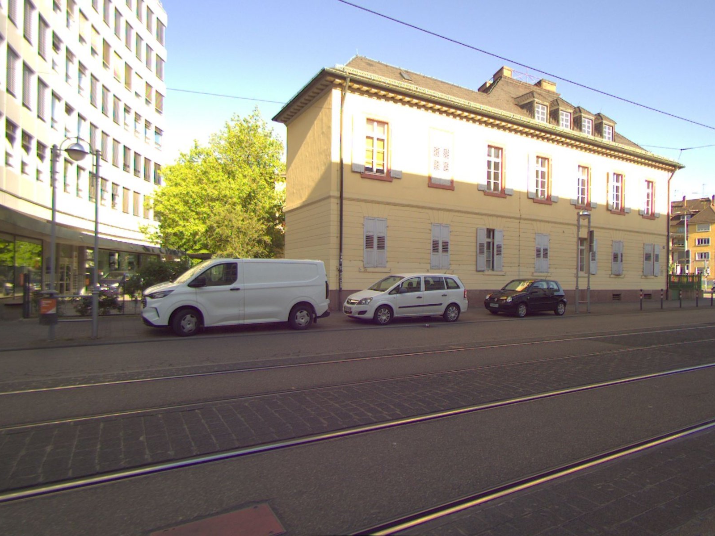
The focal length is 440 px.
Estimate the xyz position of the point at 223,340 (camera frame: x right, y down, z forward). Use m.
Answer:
(-2.95, 1.53, 9.75)

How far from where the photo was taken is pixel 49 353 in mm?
8052

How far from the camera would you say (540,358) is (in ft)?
23.8

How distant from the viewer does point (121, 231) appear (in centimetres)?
3577

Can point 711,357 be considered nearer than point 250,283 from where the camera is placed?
Yes

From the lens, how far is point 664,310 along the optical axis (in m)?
19.7

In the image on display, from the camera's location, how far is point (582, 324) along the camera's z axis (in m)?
13.8

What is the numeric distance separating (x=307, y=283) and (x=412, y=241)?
8.05 m

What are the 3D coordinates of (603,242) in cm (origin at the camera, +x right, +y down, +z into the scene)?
(1501, -151, 2655)

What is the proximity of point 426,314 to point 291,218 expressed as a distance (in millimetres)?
8668

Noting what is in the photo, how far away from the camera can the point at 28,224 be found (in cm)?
1931

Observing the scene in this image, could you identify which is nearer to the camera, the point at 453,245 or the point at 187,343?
the point at 187,343

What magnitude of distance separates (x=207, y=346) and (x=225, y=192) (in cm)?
1937

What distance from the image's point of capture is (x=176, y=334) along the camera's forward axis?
1066 centimetres

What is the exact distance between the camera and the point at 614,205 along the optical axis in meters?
27.7

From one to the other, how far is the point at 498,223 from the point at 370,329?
41.9 ft

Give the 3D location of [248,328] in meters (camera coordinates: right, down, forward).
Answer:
(-2.89, 1.54, 11.71)

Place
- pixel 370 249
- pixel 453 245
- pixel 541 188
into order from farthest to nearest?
pixel 541 188, pixel 453 245, pixel 370 249

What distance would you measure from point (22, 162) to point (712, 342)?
2888 cm

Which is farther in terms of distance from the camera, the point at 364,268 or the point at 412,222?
the point at 412,222

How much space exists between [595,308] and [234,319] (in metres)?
16.0

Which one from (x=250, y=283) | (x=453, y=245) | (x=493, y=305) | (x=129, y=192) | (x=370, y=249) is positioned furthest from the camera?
(x=129, y=192)

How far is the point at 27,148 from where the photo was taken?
75.5 ft
